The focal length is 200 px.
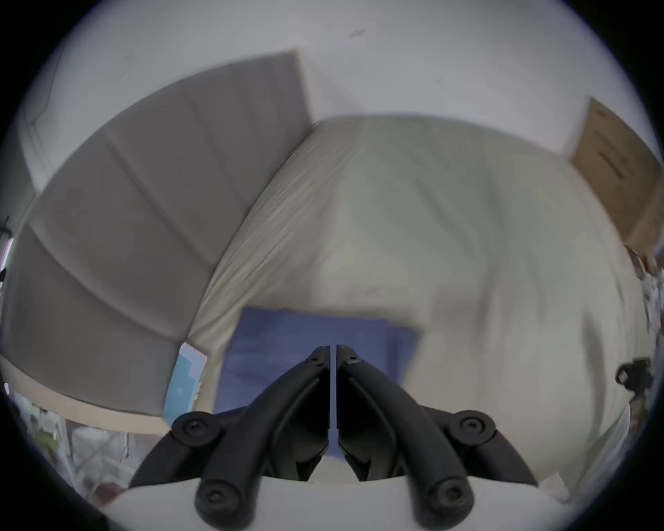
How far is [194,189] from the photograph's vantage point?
283 mm

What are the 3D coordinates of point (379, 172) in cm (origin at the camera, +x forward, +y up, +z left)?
(42.6, 22.4, -11.3)

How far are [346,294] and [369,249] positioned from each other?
0.087 m

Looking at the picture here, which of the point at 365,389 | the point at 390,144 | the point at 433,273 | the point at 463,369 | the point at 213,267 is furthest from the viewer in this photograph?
the point at 390,144

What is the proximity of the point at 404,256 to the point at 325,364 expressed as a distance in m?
0.252

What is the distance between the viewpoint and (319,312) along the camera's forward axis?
276 mm

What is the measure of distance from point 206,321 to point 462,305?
41.9 centimetres

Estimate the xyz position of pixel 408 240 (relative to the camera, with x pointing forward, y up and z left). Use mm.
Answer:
(313, 44, -128)

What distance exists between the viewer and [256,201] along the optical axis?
1.536 feet

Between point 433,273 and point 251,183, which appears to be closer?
point 433,273

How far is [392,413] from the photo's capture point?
5.2cm

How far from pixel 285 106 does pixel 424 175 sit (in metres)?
0.493

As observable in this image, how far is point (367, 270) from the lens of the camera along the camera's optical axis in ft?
0.977

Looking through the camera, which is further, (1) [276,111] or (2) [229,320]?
(1) [276,111]

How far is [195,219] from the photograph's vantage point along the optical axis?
30.0cm

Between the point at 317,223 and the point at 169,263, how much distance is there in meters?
0.279

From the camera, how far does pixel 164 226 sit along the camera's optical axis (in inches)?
9.33

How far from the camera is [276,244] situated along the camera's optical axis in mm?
361

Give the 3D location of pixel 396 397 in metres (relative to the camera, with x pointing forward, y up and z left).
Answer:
(0.059, -0.048, -0.024)

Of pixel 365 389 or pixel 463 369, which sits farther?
pixel 463 369

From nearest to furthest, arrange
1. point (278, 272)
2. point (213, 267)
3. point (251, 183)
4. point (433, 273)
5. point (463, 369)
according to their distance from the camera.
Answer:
point (463, 369) → point (433, 273) → point (278, 272) → point (213, 267) → point (251, 183)

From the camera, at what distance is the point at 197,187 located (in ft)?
0.950

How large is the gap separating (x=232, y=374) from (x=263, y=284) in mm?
156
